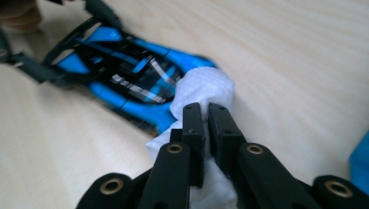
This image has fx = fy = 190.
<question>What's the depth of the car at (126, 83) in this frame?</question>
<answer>14.0 cm.</answer>
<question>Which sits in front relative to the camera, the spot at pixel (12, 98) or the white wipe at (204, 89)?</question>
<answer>The white wipe at (204, 89).</answer>
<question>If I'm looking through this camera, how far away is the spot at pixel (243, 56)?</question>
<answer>16.5 cm.</answer>
